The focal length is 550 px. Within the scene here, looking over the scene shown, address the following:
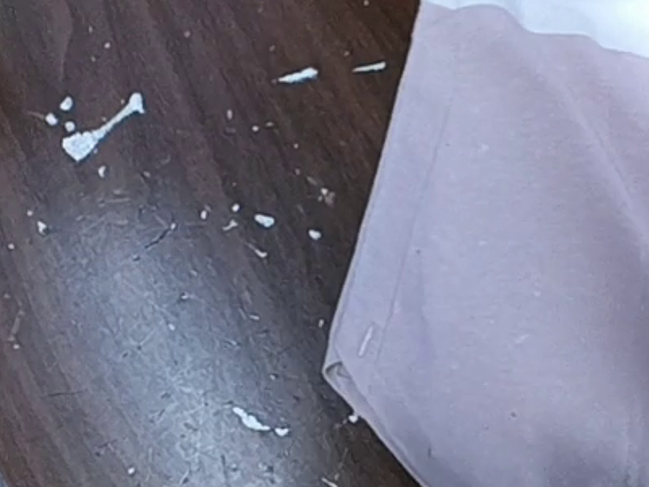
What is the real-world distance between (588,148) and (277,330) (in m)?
0.11

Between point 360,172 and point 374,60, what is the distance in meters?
0.04

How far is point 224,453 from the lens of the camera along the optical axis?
5.99 inches

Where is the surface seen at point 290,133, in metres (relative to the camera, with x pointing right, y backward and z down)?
(-0.011, -0.164, -0.033)

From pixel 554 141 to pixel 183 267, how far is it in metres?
0.12

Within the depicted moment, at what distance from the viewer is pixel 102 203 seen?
166 millimetres

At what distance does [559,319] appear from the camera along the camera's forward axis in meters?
0.15

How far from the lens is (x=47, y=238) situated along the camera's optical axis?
16.6 centimetres

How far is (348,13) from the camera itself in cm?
16.9

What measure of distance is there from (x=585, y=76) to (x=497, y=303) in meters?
0.08

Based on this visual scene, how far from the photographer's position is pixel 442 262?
0.505 feet

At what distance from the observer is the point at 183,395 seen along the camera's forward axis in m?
0.16

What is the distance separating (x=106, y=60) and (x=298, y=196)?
0.280 ft

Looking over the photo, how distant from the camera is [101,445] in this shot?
0.15 metres

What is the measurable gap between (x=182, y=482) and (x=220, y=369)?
1.49 inches

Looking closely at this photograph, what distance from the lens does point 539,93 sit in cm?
15.9

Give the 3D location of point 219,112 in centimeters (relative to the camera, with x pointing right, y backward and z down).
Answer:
(-3.3, -16.7, -4.1)

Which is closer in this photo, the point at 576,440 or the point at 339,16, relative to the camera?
the point at 576,440

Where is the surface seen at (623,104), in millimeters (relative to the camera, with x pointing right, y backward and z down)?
(96, -156, -45)

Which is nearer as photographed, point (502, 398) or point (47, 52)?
point (502, 398)
